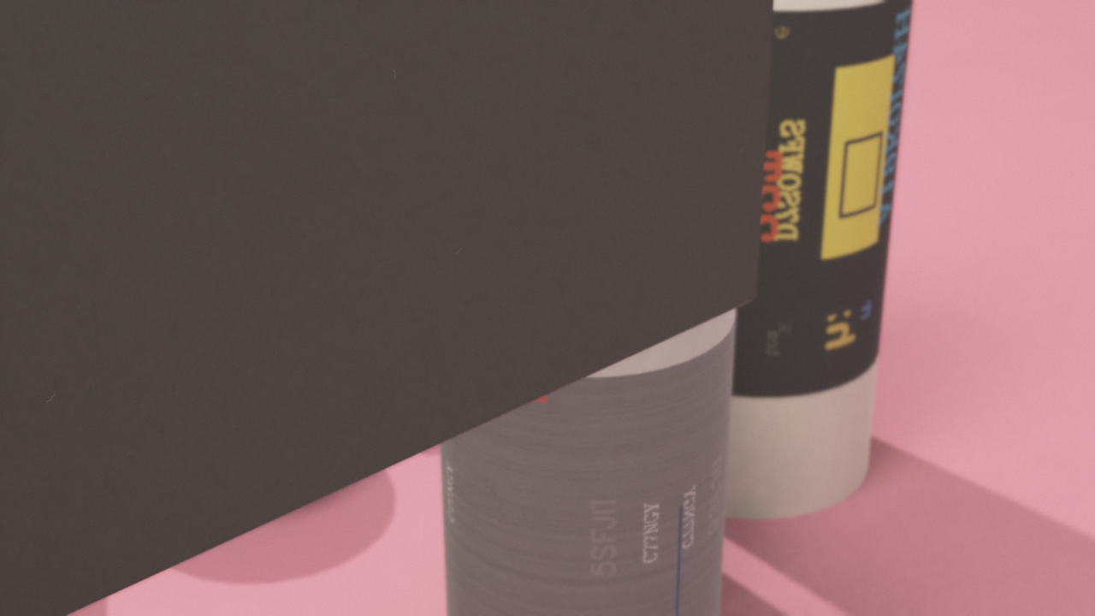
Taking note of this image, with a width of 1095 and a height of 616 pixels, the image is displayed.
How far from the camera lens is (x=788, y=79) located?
1.271ft

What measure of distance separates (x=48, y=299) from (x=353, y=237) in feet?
0.13

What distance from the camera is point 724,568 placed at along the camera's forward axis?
421mm

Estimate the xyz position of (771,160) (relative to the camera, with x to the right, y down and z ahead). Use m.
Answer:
(0.058, -0.038, 0.397)

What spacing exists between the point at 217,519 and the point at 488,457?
0.11 metres

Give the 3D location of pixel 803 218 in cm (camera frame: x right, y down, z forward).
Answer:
(6.8, -2.4, 40.4)

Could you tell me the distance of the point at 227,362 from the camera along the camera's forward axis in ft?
0.59

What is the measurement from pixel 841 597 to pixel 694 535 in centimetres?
12.1

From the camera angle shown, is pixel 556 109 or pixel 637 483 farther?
pixel 637 483

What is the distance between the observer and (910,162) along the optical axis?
0.72m

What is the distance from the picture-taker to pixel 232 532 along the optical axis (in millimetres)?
187

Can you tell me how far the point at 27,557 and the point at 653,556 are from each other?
0.502 ft

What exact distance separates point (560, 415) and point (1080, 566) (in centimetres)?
20.8

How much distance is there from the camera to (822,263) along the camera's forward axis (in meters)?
0.41

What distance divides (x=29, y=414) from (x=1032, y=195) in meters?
0.59

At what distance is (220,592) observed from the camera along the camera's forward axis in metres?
0.41

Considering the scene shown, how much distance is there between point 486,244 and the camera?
7.99 inches

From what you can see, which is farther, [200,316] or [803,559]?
[803,559]

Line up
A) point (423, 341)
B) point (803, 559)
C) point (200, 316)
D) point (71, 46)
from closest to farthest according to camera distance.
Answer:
point (71, 46), point (200, 316), point (423, 341), point (803, 559)

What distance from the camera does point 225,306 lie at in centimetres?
17.6

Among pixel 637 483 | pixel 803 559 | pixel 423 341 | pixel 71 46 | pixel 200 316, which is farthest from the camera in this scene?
pixel 803 559

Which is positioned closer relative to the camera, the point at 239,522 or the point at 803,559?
the point at 239,522

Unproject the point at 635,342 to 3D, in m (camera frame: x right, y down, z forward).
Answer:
(0.013, 0.005, 0.232)
